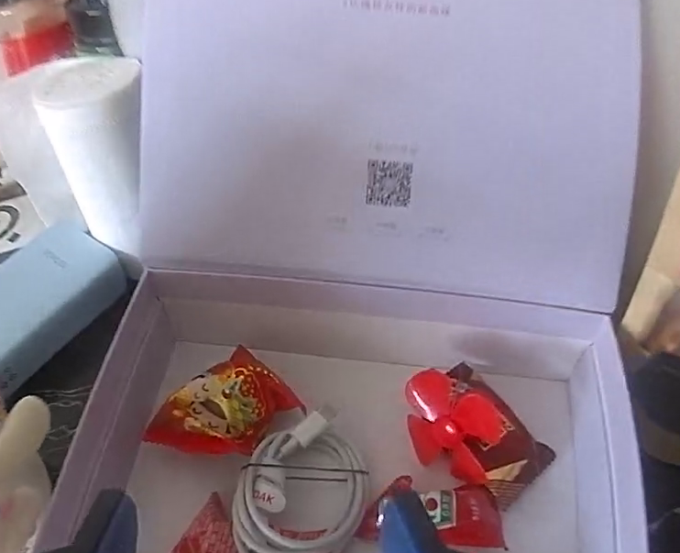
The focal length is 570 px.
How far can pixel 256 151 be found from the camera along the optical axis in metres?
0.24

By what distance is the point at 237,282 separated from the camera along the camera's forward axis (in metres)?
0.26

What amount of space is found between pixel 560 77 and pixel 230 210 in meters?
0.16

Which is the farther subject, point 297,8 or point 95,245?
point 95,245

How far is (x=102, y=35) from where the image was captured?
0.26 meters

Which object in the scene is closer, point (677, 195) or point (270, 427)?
point (677, 195)

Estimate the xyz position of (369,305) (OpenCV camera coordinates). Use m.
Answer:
(0.014, 0.013, 0.260)

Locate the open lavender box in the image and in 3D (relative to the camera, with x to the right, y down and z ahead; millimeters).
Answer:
[619,493], at (119, 84, 200)

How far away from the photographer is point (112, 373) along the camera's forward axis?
22.4cm

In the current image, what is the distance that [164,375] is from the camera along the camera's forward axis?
277 mm

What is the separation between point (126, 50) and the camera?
0.842 ft

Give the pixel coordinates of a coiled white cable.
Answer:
(299,512)

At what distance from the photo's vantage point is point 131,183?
272mm

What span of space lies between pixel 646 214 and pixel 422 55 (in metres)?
0.13

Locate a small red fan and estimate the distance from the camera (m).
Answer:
[450,415], 0.230 m

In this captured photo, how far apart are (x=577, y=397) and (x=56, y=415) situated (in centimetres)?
27.0

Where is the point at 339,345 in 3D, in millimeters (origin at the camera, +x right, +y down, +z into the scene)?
(0, 34, 280)

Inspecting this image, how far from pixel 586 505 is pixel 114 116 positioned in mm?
284

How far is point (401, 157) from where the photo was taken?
23.6cm
